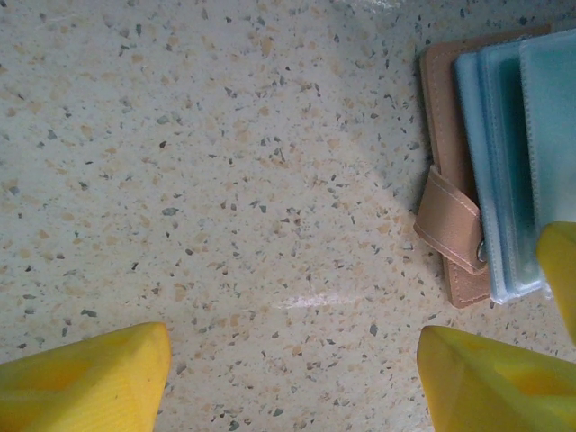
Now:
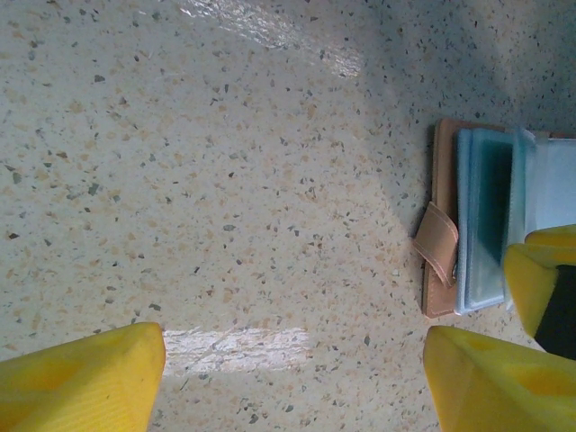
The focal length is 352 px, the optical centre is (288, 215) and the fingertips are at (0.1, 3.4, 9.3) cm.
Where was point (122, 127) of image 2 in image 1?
[4, 99]
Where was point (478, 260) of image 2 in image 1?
[520, 229]
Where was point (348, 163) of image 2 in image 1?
[328, 111]
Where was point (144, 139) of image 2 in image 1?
[36, 112]
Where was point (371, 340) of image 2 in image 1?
[379, 329]
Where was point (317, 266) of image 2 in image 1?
[296, 248]
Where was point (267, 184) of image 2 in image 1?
[215, 151]
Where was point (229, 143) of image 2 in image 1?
[153, 104]
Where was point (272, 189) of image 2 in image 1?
[222, 157]
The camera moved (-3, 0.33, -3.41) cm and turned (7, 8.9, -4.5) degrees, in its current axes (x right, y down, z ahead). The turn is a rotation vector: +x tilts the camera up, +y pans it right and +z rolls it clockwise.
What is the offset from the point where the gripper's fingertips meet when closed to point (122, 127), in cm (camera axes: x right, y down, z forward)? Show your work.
Same point in image 1: (4, 99)
Lens distortion: small
Without the rotation = (4, 99) rotated by (-7, -8.9, 4.5) degrees = (-75, 105)
Disparity in x = -75 - 122 = -197 px
Pixels from centre = -75 - 288 = -363 px
Depth = (focal length * move right - pixels from centre * move ahead) / disparity = (352 * (-3) - (-363) * (-3.41)) / (-197) = (-1056 - 1237.83) / (-197) = -2293.83 / (-197) = 11.6 cm
Right of the camera = (x - centre x) * depth / focal length = (122 - 288) * 11.6 / 352 = -5.5 cm
Down from the camera = (y - centre y) * depth / focal length = (127 - 215) * 11.6 / 352 = -2.9 cm
From the fingertips = (right, down, depth) - fingertips = (-5.5, -2.9, 11.6) - (0.1, 3.4, 9.3) = (-5.6, -6.3, 2.3) cm
Would closing now pinch that exact spot? no
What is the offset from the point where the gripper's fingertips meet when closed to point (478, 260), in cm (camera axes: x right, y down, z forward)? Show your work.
Same point in image 1: (520, 229)
Lens distortion: small
Without the rotation = (520, 229) rotated by (-7, -8.9, 4.5) degrees = (448, 285)
Disparity in x = 448 - 478 = -30 px
Pixels from centre = 448 - 288 = 160 px
Depth = (focal length * move right - pixels from centre * move ahead) / disparity = (352 * (-3) - 160 * (-3.41)) / (-30) = (-1056 - (-545.6)) / (-30) = -510.4 / (-30) = 17.0 cm
Right of the camera ~ 9.3 cm
Down from the camera ~ 2.2 cm
From the fingertips = (right, down, depth) - fingertips = (9.3, 2.2, 17.0) - (0.1, 3.4, 9.3) = (9.2, -1.2, 7.7) cm
Would closing now pinch that exact spot? no
